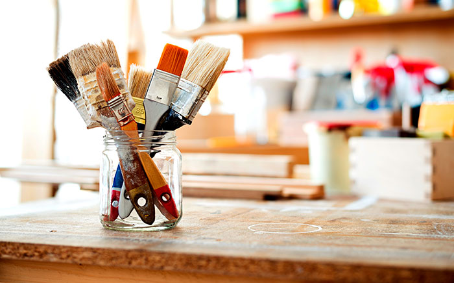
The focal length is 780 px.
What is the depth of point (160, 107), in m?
0.997
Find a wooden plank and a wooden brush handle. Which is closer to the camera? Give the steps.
Wooden plank: pixel (250, 191), depth ≈ 134.1 cm
Wooden brush handle: pixel (154, 178), depth ≈ 98.3 cm
Depths: 98.3 < 134.1
Closer: wooden brush handle
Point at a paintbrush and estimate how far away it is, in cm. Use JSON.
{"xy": [128, 158], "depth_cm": 98.5}
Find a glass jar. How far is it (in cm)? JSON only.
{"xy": [141, 181], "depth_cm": 97.9}
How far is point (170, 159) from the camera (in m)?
1.028
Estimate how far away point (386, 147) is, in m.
1.403
